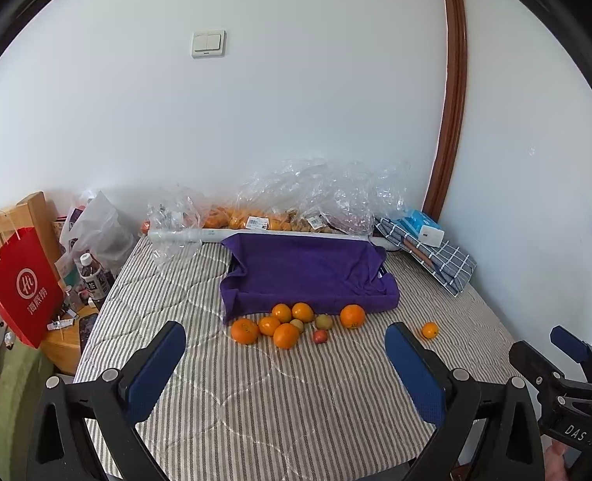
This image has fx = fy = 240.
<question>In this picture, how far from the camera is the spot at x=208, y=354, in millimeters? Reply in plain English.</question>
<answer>The z-distance from the camera to the spot at x=208, y=354 is 314 millimeters.</answer>
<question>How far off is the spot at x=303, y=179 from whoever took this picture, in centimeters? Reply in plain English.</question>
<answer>The z-distance from the camera to the spot at x=303, y=179 is 66.8 centimeters.</answer>
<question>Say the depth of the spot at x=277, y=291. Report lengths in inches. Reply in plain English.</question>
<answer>Along the camera's viewing axis, the spot at x=277, y=291 is 17.6 inches out.</answer>
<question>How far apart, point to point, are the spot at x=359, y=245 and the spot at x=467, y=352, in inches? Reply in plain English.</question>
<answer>The distance of the spot at x=359, y=245 from the spot at x=467, y=352 is about 14.2 inches.</answer>
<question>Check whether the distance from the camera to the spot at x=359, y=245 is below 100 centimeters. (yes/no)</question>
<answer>Yes</answer>
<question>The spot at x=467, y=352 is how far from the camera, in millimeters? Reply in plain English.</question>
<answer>From the viewpoint of this photo, the spot at x=467, y=352 is 346 millimeters away.</answer>
